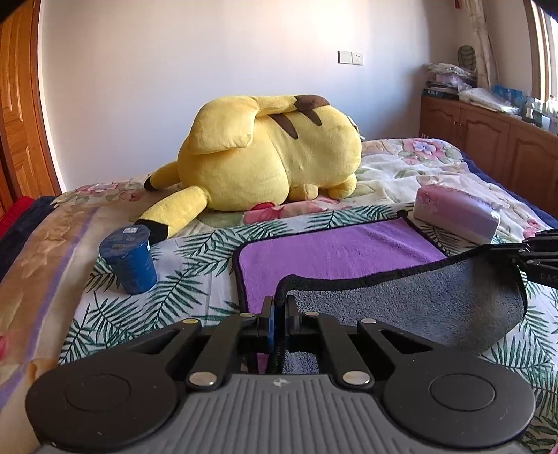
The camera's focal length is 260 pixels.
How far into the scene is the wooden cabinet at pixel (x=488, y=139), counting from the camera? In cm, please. around 99.8 cm
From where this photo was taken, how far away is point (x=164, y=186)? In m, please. around 0.563 m
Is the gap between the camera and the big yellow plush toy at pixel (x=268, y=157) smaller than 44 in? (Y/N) Y
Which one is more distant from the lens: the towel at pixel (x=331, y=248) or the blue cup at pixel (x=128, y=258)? the towel
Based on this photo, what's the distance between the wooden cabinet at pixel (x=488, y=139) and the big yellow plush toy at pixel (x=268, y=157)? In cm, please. around 134.5 cm
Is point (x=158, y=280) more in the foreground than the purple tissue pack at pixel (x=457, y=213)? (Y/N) Y
